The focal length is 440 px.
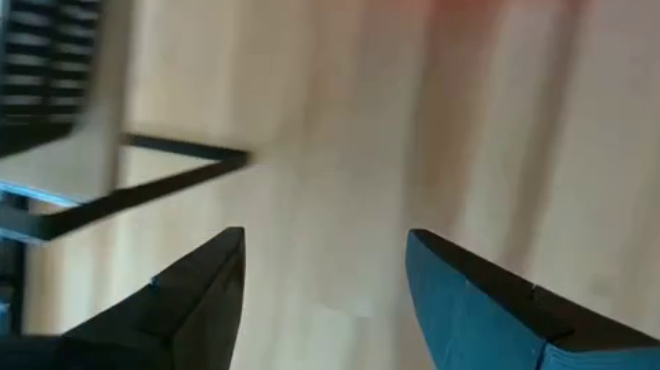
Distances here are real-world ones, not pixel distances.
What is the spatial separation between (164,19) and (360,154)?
0.616ft

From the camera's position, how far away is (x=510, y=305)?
7.1 centimetres

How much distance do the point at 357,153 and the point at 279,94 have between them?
0.071 m

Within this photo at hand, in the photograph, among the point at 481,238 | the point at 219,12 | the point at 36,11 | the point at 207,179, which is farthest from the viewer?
the point at 219,12

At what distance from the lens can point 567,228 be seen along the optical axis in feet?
0.915

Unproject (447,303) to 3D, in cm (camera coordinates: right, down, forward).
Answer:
(2.2, 2.3, 8.8)

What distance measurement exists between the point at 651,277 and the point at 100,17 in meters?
0.321

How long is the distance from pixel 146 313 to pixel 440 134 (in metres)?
0.254

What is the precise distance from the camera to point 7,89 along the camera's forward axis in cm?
13.6

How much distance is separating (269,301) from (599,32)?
0.277m

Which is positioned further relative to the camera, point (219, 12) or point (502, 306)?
point (219, 12)

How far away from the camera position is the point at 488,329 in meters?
0.074

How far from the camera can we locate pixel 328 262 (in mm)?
322

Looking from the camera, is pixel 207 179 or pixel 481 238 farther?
pixel 481 238

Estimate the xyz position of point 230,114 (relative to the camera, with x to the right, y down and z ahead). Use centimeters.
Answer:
(-7.6, -5.4, 32.9)

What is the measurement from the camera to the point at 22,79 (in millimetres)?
143

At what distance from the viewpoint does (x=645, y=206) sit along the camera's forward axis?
267mm

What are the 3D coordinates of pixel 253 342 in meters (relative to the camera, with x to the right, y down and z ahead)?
(-0.060, 0.123, 0.345)

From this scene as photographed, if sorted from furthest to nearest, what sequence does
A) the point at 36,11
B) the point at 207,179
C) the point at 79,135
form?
1. the point at 207,179
2. the point at 79,135
3. the point at 36,11

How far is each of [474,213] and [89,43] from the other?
23.8 centimetres

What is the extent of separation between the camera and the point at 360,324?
32.1 centimetres

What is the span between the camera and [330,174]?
31.4cm

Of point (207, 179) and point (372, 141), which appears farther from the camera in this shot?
point (372, 141)
